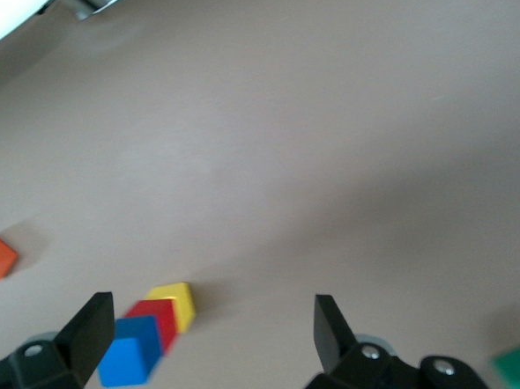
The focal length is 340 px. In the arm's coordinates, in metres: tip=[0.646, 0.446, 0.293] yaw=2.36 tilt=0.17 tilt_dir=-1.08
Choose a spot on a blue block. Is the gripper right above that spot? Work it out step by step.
Blue block: pixel (129, 350)
Where the gripper would land: (265, 209)
Gap right in the image ≈ -0.123 m
Gap up in the image ≈ -0.118 m
Image right, in the arm's axes = (cos(yaw), sin(yaw)) = (cos(2.36), sin(2.36)) = (-0.710, 0.704)
Image up, in the arm's axes = (-sin(yaw), cos(yaw)) = (-0.704, -0.710)
Move = gap right · image right + gap up · image up = -0.123 · (-0.710, 0.704) + (-0.118) · (-0.704, -0.710) = (0.170, -0.003) m
Goal = tip + move = (0.646, 0.446) + (0.170, -0.003) = (0.816, 0.443) m
Length of the move = √(0.170² + (-0.003)²) = 0.170 m
Lined up (within 0.02 m)? 0.170 ≥ 0.02, so no
